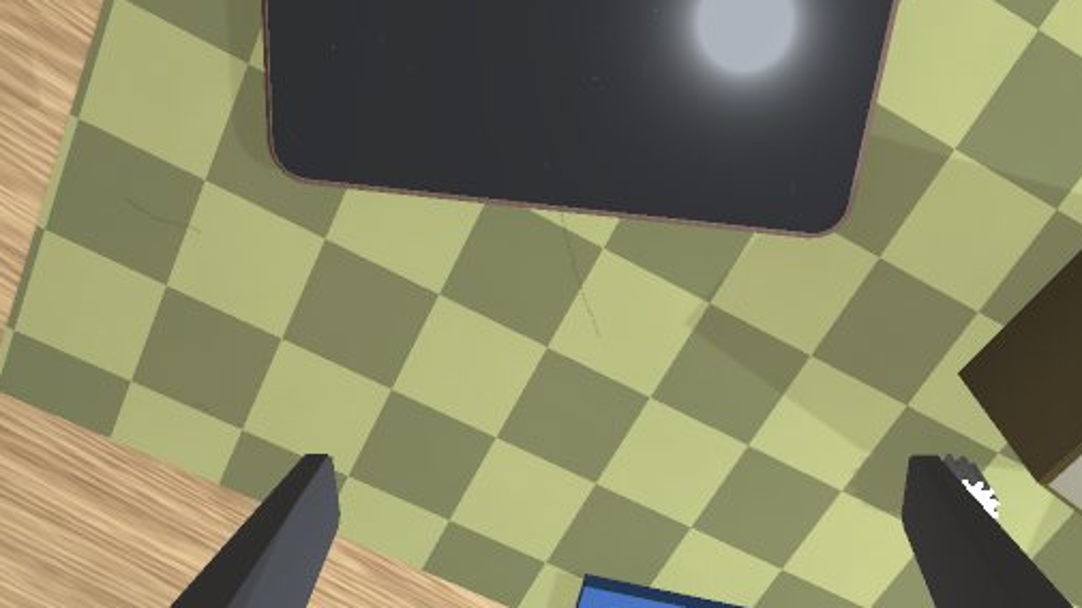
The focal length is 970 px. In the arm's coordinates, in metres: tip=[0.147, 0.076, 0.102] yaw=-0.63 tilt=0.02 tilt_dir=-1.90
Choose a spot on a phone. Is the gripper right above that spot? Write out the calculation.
Phone: pixel (568, 54)
Where the gripper would land: (617, 246)
Error right in the image ≈ -0.012 m
Error up in the image ≈ 0.053 m
Image right, in the arm's axes = (cos(yaw), sin(yaw)) = (cos(-0.63), sin(-0.63)) = (0.808, -0.589)
Image up, in the arm's axes = (-sin(yaw), cos(yaw)) = (0.589, 0.808)
Move = error right × image right + error up × image up = -0.012 × (0.808, -0.589) + 0.053 × (0.589, 0.808) = (0.022, 0.050) m
New position = tip + move = (0.147, 0.076) + (0.022, 0.050) = (0.169, 0.126) m
Distance to move = √(0.022² + 0.050²) = 0.055 m
Lined up (within 0.02 m)? 0.055 ≥ 0.02, so no
